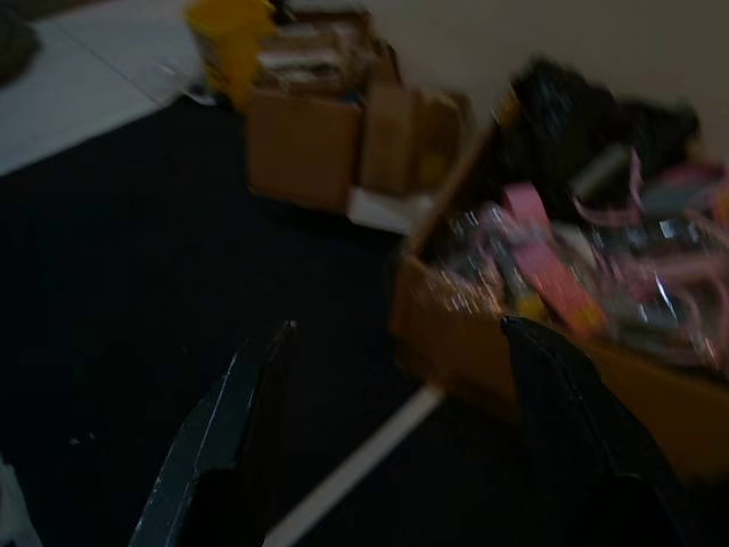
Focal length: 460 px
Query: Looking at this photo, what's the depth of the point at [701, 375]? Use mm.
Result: Approximately 543 mm.
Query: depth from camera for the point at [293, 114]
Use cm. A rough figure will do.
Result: It's roughly 104 cm from the lens.
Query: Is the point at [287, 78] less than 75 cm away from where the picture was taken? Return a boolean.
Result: false
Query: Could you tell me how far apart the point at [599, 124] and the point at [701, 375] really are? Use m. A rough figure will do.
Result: Straight line: 0.40 m.
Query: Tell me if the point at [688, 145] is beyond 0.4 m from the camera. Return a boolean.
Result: true
